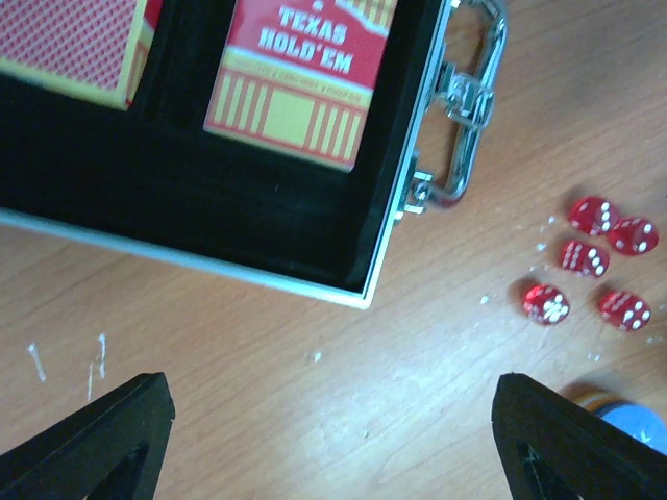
In the gripper's forward direction, the gap from the tips to the red die at (545,302) measures ten centimetres.
The dice at (587,259) lies ahead of the gripper tips, along the gripper axis, by eleven centimetres.
